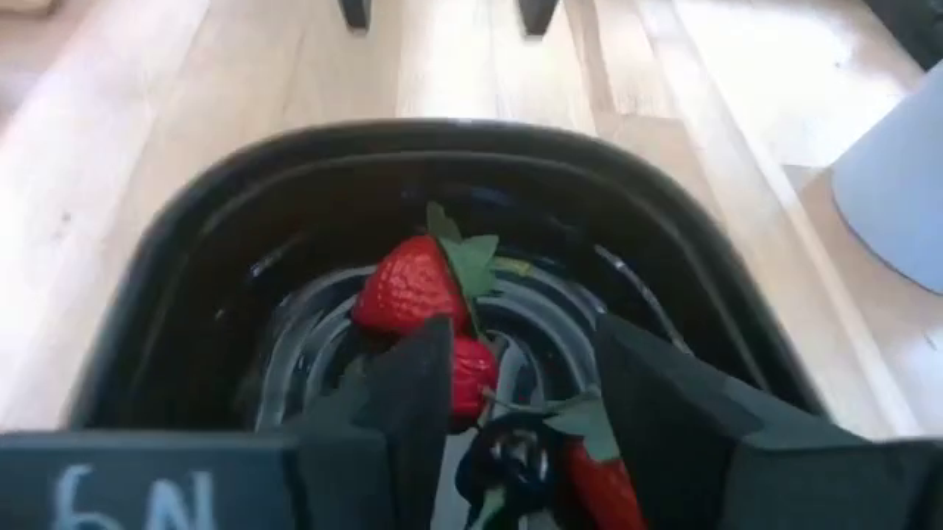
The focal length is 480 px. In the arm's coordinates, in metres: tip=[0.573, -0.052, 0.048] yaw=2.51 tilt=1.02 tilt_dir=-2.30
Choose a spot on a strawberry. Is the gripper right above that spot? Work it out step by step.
Strawberry: pixel (410, 293)
Where the gripper would land: (488, 397)
Offset right in the image ≈ -0.025 m
Offset up in the image ≈ 0.025 m
Image right, in the arm's axes = (cos(yaw), sin(yaw)) = (cos(2.51), sin(2.51)) = (-0.807, 0.590)
Image up, in the arm's axes = (-sin(yaw), cos(yaw)) = (-0.590, -0.807)
Move = offset right × image right + offset up × image up = -0.025 × (-0.807, 0.590) + 0.025 × (-0.590, -0.807) = (0.005, -0.035) m
New position = tip + move = (0.573, -0.052) + (0.005, -0.035) = (0.578, -0.087) m
Length of the move = √(0.005² + (-0.035)²) = 0.035 m
Lined up (within 0.02 m)? 0.035 ≥ 0.02, so no
